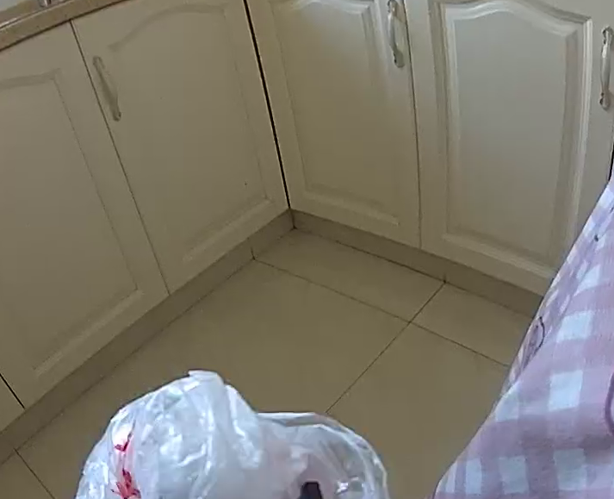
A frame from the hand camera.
[INFO] 3D distance between the point at 248,123 and the point at 368,217: 37 centimeters
[INFO] viewer distance to the point at 247,89: 125 centimeters
[INFO] which farther the point at 274,84 vs the point at 160,13: the point at 274,84
[INFO] camera proximity the point at 314,180 vs the point at 513,312: the point at 513,312
